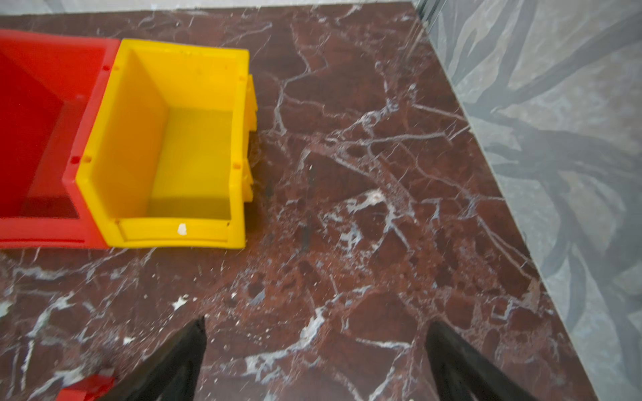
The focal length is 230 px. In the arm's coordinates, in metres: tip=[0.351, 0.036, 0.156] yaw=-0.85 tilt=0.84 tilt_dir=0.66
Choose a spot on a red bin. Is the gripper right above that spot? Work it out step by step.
Red bin: at (54, 70)
Going straight down, the gripper lands at: (301, 310)
Error right in the picture ~ -0.259 m
Error up in the picture ~ 0.220 m
Picture right, in the arm's axes = (cos(yaw), sin(yaw)) = (cos(-0.85), sin(-0.85)) = (0.660, -0.751)
Picture up, in the arm's axes = (-sin(yaw), cos(yaw)) = (0.751, 0.660)
Move = error right * picture right + error up * picture up = -0.259 * (0.660, -0.751) + 0.220 * (0.751, 0.660) = (-0.006, 0.340) m
Goal = tip + move = (0.351, 0.036) + (-0.006, 0.340) = (0.345, 0.376) m
Distance to move = sqrt((-0.006)**2 + 0.340**2) = 0.340 m
Lined up (within 0.02 m)? 0.340 >= 0.02, so no
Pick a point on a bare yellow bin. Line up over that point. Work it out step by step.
Bare yellow bin: at (163, 178)
Going straight down, the gripper lands at: (301, 310)
Error right in the picture ~ -0.156 m
Error up in the picture ~ 0.129 m
Picture right, in the arm's axes = (cos(yaw), sin(yaw)) = (cos(-0.85), sin(-0.85)) = (0.660, -0.751)
Picture up, in the arm's axes = (-sin(yaw), cos(yaw)) = (0.751, 0.660)
Move = error right * picture right + error up * picture up = -0.156 * (0.660, -0.751) + 0.129 * (0.751, 0.660) = (-0.006, 0.202) m
Goal = tip + move = (0.351, 0.036) + (-0.006, 0.202) = (0.345, 0.238) m
Distance to move = sqrt((-0.006)**2 + 0.202**2) = 0.202 m
Lined up already (within 0.02 m)? 0.202 >= 0.02, so no
